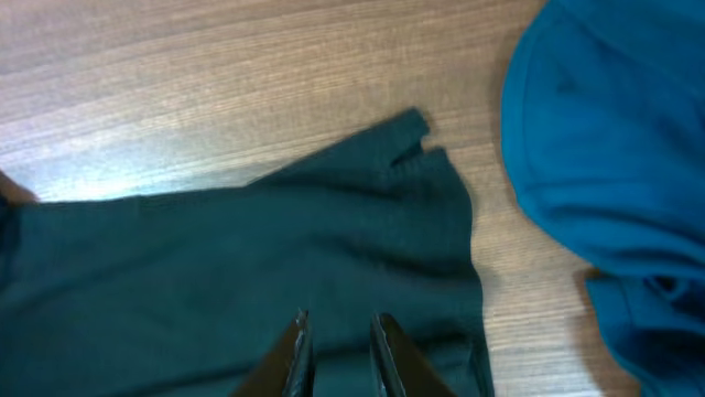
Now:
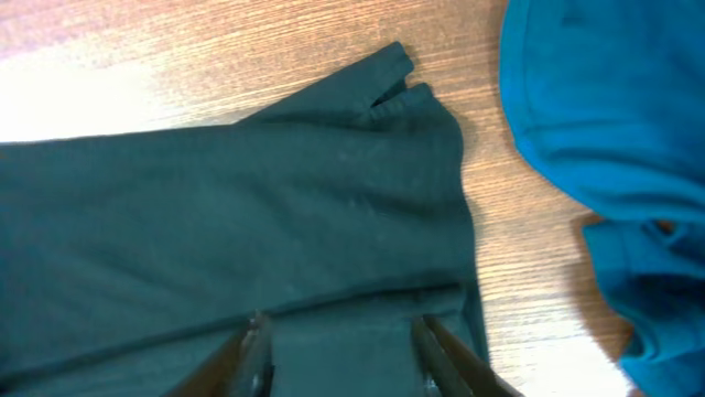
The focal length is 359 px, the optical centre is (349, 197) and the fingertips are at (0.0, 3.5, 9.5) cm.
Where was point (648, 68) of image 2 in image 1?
[641, 133]
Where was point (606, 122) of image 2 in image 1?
[603, 181]
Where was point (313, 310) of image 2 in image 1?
[326, 357]
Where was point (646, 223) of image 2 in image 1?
[647, 278]
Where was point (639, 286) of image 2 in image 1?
[643, 340]
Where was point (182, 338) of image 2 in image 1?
[192, 382]
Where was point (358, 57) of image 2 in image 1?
[370, 116]
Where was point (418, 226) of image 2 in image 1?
[427, 282]
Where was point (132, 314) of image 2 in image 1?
[143, 359]
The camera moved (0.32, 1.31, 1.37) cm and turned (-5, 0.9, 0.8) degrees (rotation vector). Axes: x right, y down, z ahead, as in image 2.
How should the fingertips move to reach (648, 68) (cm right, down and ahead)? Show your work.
Match in image 1: (641, 133)
Lens distortion: small
Corrected for the turn = (641, 133) rotated by (5, -0.9, -0.8) degrees = (636, 97)
Parallax in y = 97 - 68 = 29 px
Pixels from centre = 97 - 197 = -100 px
Depth = (focal length * move down - pixels from centre * move ahead) / parallax = (359 * 1.31 - (-100) * 1.37) / 29 = (470.29 - (-137)) / 29 = 607.29 / 29 = 20.9 cm
Right of the camera ≈ 17.7 cm
Down from the camera ≈ -7.6 cm
Offset = (right, down, depth) - fingertips = (17.7, -7.6, 20.9) - (0.0, 3.5, 9.5) = (17.7, -11.1, 11.4) cm
If I closed now, would that point be between the fingertips? no
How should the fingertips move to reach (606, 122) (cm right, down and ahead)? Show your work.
Match in image 1: (603, 181)
Lens distortion: small
Corrected for the turn = (603, 181) rotated by (5, -0.9, -0.8) degrees = (596, 146)
Parallax in y = 146 - 122 = 24 px
Pixels from centre = 146 - 197 = -51 px
Depth = (focal length * move down - pixels from centre * move ahead) / parallax = (359 * 1.31 - (-51) * 1.37) / 24 = (470.29 - (-69.87)) / 24 = 540.16 / 24 = 22.5 cm
Right of the camera ≈ 16.4 cm
Down from the camera ≈ -4.7 cm
Offset = (right, down, depth) - fingertips = (16.4, -4.7, 22.5) - (0.0, 3.5, 9.5) = (16.4, -8.2, 13.0) cm
If I closed now, would that point be between the fingertips? no
